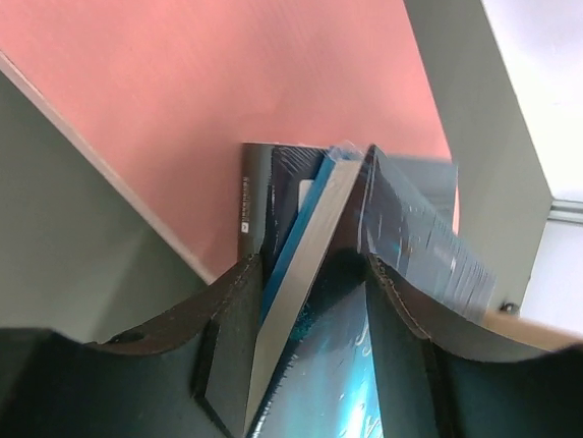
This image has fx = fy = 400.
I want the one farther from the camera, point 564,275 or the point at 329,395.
Point 564,275 is the farther one.
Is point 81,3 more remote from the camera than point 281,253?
no
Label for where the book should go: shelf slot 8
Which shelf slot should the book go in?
Slot 8
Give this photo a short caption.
Gripper closing around a book
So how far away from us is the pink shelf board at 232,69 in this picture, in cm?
Somewhere near 15.3 cm.
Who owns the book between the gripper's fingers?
Can't tell from the photo
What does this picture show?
Two dark gripper fingers are on either side of a glossy dark book with pale page edges, with other dark items behind it and a flat pink surface nearby.
